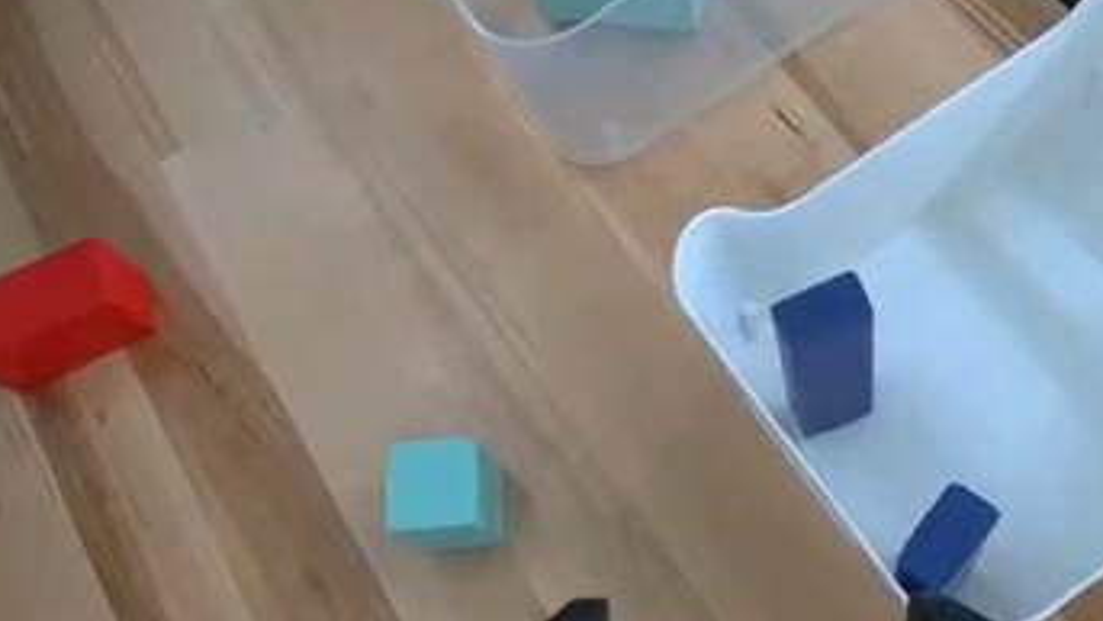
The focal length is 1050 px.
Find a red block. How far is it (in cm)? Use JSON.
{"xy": [62, 310], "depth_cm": 37.1}
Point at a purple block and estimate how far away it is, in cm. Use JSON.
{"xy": [828, 313], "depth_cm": 27.3}
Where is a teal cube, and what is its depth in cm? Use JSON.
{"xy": [442, 490], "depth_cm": 32.9}
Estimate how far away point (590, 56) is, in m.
0.326
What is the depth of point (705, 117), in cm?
38.9
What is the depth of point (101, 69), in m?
0.438
